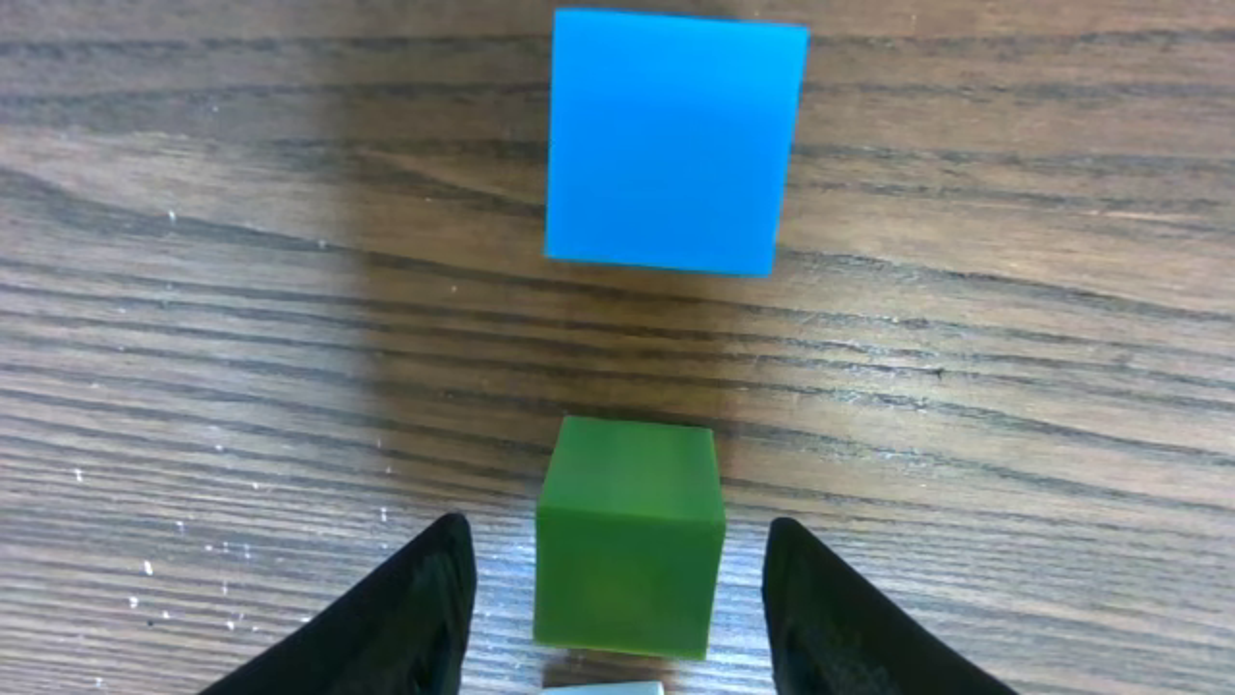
Width of the green cube at [631, 508] please. 1.0 in
What's the real length of the green cube at [631, 508], longest dimension? 1.4 in
Depth reading at the blue cube at [676, 85]? 2.5 in
Looking at this photo, what's the depth of the green cube at [631, 508]? 3.3 in
